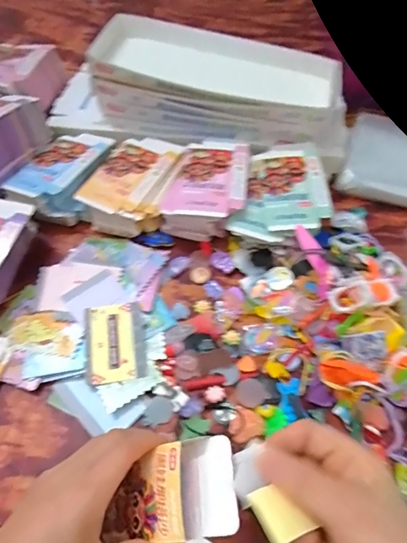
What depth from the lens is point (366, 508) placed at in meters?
0.20

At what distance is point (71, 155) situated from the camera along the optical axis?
52.0 cm

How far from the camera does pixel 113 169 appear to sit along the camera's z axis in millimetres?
510

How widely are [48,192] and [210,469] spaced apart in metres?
0.37

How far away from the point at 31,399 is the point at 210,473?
0.683 feet

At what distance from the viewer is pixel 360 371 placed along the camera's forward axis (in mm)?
380

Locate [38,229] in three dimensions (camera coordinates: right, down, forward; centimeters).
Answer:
(-22.3, -5.7, 50.6)

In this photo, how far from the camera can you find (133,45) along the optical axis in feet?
1.89

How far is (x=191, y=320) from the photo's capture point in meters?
0.44

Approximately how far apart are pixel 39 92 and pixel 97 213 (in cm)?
22.6

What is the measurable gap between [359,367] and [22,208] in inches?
16.70

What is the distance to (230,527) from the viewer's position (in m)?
0.27

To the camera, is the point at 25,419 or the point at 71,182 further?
the point at 71,182

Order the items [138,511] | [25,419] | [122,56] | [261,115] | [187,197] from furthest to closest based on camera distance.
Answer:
[122,56]
[261,115]
[187,197]
[25,419]
[138,511]

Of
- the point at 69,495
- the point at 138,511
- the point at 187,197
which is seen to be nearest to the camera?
the point at 69,495

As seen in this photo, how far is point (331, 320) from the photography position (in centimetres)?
40.2

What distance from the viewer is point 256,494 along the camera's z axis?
225 millimetres

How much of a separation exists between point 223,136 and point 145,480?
45.8 centimetres

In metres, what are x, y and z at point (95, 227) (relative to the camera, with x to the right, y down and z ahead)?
(-0.146, -0.060, 0.506)

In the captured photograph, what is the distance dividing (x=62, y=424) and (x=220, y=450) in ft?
0.58

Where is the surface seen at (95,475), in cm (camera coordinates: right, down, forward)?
(-7.6, 14.4, 26.5)

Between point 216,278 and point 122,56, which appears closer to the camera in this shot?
point 216,278

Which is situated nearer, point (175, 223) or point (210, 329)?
point (210, 329)
